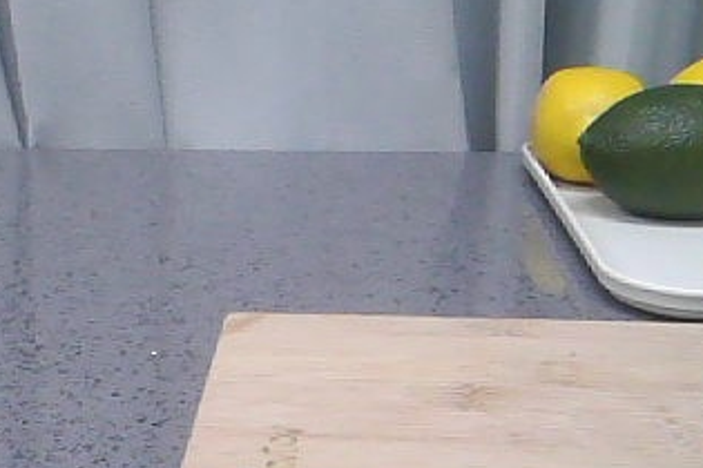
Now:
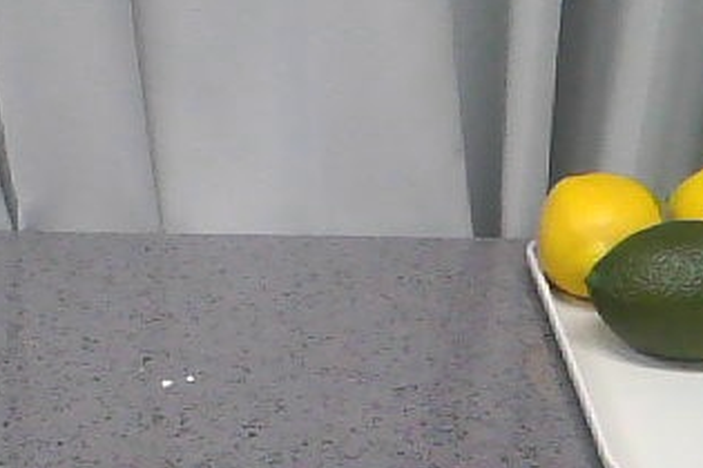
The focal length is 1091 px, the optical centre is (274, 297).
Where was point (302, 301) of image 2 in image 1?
[304, 192]
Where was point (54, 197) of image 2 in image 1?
[64, 117]
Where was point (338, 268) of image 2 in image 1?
[338, 172]
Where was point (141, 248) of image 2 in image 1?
[147, 161]
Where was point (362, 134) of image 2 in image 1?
[361, 50]
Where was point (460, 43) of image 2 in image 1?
out of view
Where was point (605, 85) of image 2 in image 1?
[593, 7]
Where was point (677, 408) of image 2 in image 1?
[669, 249]
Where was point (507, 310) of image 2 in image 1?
[503, 196]
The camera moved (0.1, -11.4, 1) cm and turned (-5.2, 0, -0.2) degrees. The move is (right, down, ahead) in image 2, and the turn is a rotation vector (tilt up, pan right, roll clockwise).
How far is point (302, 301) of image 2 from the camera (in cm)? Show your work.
In image 1: (304, 192)
Lens distortion: small
With the camera's turn undone = (304, 192) rotated by (5.2, 0, 0.2) degrees = (305, 91)
Parallax in y = 91 - 301 = -210 px
Pixels from centre = 91 - 297 = -206 px
Depth = (focal length * move down - pixels from centre * move ahead) / parallax = (1091 * (-11.4) - (-206) * 1) / (-210) = (-12437.4 - (-206)) / (-210) = -12231.4 / (-210) = 58.2 cm
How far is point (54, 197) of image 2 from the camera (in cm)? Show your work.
In image 1: (64, 117)
Lens distortion: small
With the camera's turn undone = (64, 117) rotated by (5.2, 0, 0.2) degrees = (61, 13)
Parallax in y = 13 - 197 = -184 px
Pixels from centre = 13 - 297 = -284 px
Depth = (focal length * move down - pixels from centre * move ahead) / parallax = (1091 * (-11.4) - (-284) * 1) / (-184) = (-12437.4 - (-284)) / (-184) = -12153.4 / (-184) = 66.1 cm
